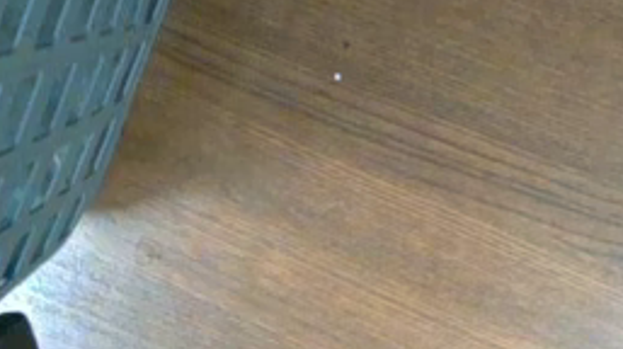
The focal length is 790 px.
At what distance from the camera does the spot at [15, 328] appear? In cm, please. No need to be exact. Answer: Approx. 10cm.
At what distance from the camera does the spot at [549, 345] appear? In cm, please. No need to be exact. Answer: Approx. 38cm.
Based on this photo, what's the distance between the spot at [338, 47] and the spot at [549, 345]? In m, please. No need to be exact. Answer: Approx. 0.18m.
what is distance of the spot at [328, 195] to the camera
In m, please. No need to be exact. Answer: Approx. 0.39m.
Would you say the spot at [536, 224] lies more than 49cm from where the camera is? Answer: No.
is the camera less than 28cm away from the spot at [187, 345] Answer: No.
